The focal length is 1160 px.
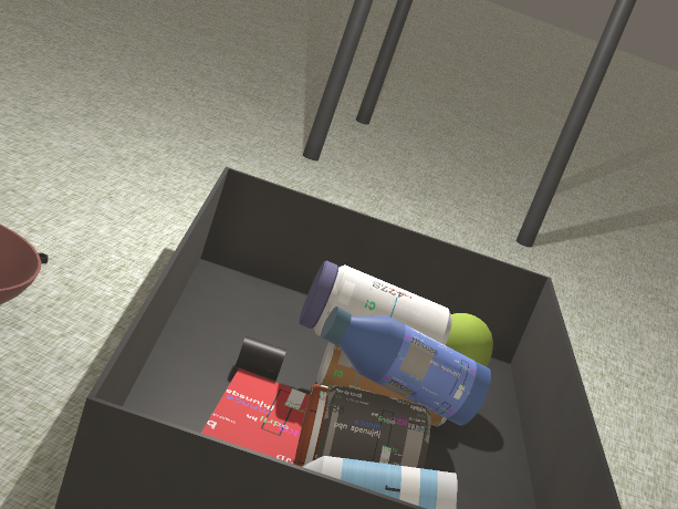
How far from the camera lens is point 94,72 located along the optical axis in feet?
6.51

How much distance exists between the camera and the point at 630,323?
1695 mm

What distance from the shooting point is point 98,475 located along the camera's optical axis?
2.610 ft

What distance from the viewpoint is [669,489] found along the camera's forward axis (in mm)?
1231

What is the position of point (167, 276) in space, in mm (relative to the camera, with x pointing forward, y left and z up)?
(1019, 151, -19)

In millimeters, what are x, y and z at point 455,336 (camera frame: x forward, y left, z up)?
(1174, -117, -83)

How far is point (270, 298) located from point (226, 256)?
0.267 ft

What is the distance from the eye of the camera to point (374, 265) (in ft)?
4.48

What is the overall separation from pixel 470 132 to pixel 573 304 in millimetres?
920

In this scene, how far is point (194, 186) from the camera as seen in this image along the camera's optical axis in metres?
1.61

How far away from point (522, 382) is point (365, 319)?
38.6 cm

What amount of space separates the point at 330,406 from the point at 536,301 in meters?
0.49

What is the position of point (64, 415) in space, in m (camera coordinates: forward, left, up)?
(0.973, 0.231, -0.136)

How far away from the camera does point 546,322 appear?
128.8cm

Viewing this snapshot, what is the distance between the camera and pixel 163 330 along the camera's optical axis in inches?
46.13

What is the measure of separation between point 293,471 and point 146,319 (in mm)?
238

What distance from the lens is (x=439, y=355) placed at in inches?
38.50
